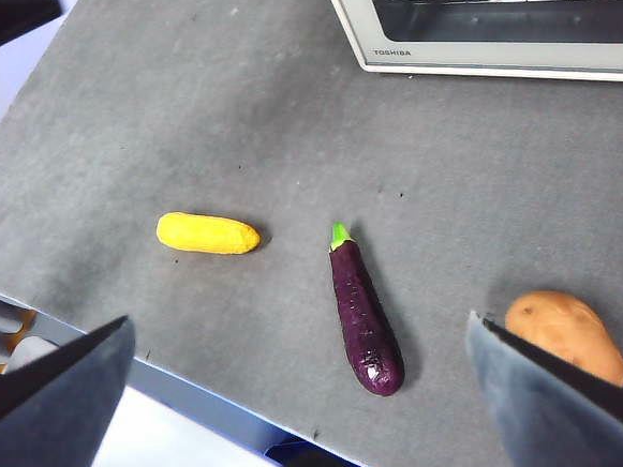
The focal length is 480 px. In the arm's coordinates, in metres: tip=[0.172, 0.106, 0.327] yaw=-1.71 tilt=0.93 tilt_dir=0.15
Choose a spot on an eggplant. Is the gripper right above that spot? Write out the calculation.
Eggplant: pixel (364, 316)
Going straight down, the gripper lands at: (438, 445)
Error right in the image ≈ -0.048 m
Error up in the image ≈ 0.101 m
Image right, in the arm's axes = (cos(yaw), sin(yaw)) = (cos(-1.71), sin(-1.71)) = (-0.139, -0.990)
Image up, in the arm's axes = (-sin(yaw), cos(yaw)) = (0.990, -0.139)
Move = error right × image right + error up × image up = -0.048 × (-0.139, -0.990) + 0.101 × (0.990, -0.139) = (0.107, 0.033) m
Goal = tip + move = (0.172, 0.106) + (0.107, 0.033) = (0.279, 0.139) m
Distance to move = √(0.107² + 0.033²) = 0.112 m
Lined up (within 0.02 m)? 0.112 ≥ 0.02, so no
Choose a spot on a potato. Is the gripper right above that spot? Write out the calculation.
Potato: pixel (566, 335)
Going straight down, the gripper lands at: (438, 445)
Error right in the image ≈ 0.102 m
Error up in the image ≈ 0.063 m
Image right, in the arm's axes = (cos(yaw), sin(yaw)) = (cos(-1.71), sin(-1.71)) = (-0.139, -0.990)
Image up, in the arm's axes = (-sin(yaw), cos(yaw)) = (0.990, -0.139)
Move = error right × image right + error up × image up = 0.102 × (-0.139, -0.990) + 0.063 × (0.990, -0.139) = (0.048, -0.110) m
Goal = tip + move = (0.172, 0.106) + (0.048, -0.110) = (0.220, -0.004) m
Distance to move = √(0.048² + (-0.110)²) = 0.120 m
Lined up (within 0.02 m)? 0.120 ≥ 0.02, so no
